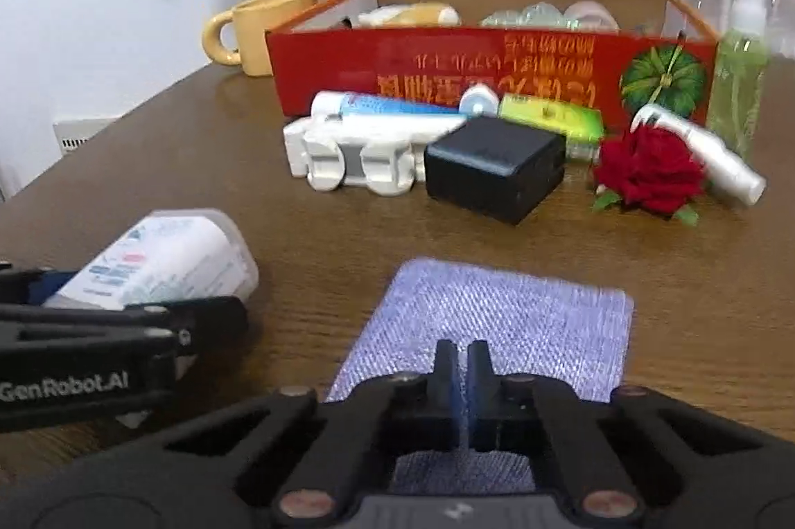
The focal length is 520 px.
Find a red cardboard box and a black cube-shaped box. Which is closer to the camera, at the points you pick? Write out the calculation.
Red cardboard box: pixel (495, 71), depth ≈ 32.9 cm
Black cube-shaped box: pixel (495, 167), depth ≈ 24.1 cm
Compare the depths: 24.1 < 32.9
Closer: black cube-shaped box
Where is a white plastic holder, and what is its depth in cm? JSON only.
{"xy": [357, 154], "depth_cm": 27.9}
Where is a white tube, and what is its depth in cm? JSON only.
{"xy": [702, 150], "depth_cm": 26.3}
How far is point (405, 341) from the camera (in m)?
0.18
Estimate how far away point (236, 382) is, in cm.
17.6
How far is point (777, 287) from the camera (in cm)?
20.5
